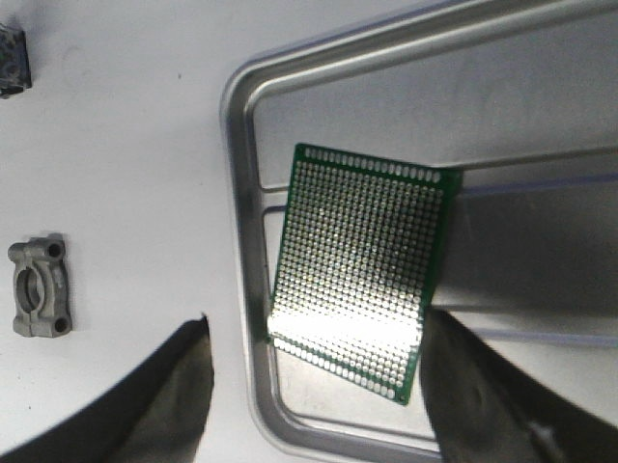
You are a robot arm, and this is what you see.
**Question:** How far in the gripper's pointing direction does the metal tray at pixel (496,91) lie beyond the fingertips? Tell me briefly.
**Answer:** 4.6 centimeters more.

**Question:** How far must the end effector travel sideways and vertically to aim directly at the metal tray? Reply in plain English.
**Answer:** Needs 5.2 centimeters to the right and 5.7 centimeters up to point at the metal tray.

